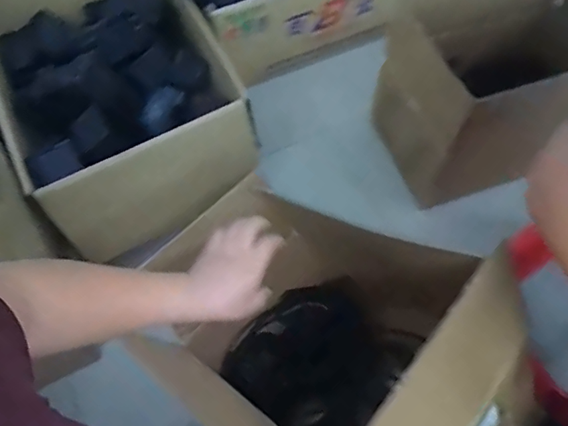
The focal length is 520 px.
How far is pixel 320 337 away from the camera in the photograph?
0.965m

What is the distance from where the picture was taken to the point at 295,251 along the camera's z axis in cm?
104.1

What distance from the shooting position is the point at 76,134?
3.362ft

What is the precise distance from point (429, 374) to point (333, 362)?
42.1cm

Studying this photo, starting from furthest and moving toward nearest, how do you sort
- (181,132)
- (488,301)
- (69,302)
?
1. (181,132)
2. (488,301)
3. (69,302)

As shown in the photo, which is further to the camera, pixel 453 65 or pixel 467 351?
pixel 453 65

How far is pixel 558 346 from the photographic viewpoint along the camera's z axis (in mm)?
1064

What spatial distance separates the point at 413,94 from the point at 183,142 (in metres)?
0.486

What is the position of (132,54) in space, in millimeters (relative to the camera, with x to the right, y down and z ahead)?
(-335, -350, 1136)

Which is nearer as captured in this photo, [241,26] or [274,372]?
[274,372]

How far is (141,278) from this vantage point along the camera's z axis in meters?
0.475

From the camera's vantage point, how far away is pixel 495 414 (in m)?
0.626

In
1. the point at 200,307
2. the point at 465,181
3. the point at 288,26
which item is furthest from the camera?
the point at 288,26

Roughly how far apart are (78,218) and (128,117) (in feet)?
0.828

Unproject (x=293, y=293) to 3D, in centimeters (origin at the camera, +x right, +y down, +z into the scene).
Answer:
(1.7, 16.1, 103.9)

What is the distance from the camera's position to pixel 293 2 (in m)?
1.262

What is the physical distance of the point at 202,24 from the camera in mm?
1215

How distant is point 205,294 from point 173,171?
2.124 feet

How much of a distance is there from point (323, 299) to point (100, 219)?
1.697 ft

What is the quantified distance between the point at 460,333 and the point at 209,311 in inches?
10.34

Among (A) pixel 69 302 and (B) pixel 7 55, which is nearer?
(A) pixel 69 302

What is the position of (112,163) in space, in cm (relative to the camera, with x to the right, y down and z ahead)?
(-34.3, -9.9, 102.0)

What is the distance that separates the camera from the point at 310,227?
1.020 metres
